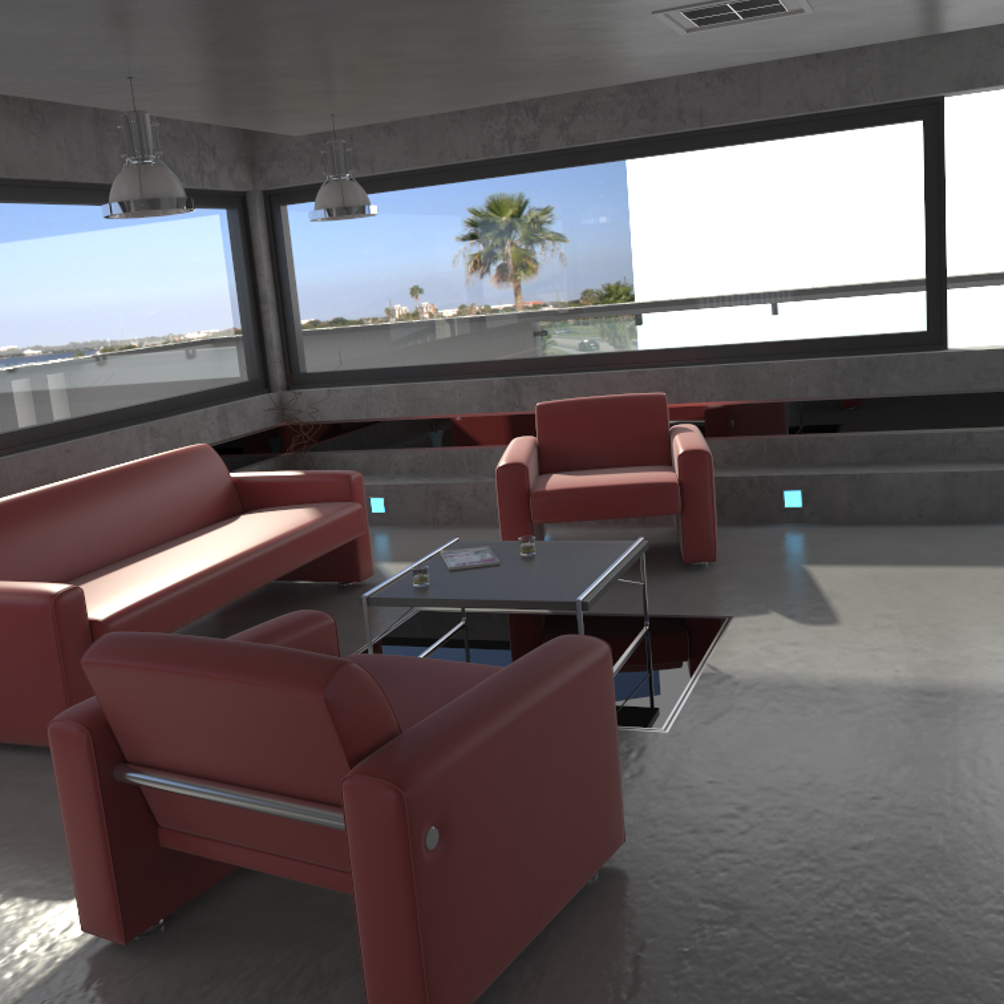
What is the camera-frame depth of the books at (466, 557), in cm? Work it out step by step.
Edge pixels: (443, 561), (494, 554)
Physical size across the view ≈ 23.5 cm
Apparent size = √((494 − 443)² + (561 − 554)²) = 51 px
Focal length ≈ 1180 px
Depth = focal length × physical size / apparent size = 1180 × 23.5 / 51 = 543.7 cm
